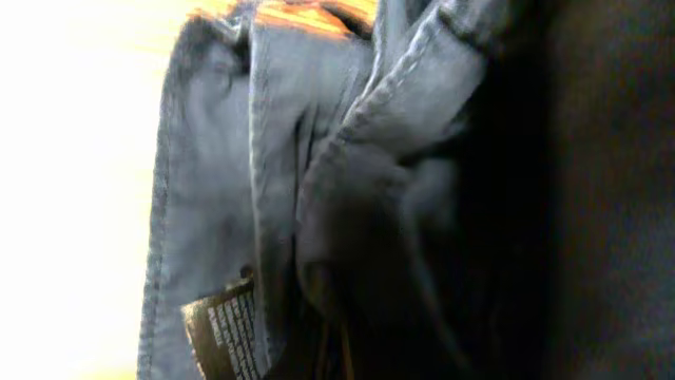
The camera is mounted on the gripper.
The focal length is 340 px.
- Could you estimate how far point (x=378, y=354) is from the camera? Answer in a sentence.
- The camera sees point (x=378, y=354) at a depth of 6.3 centimeters.
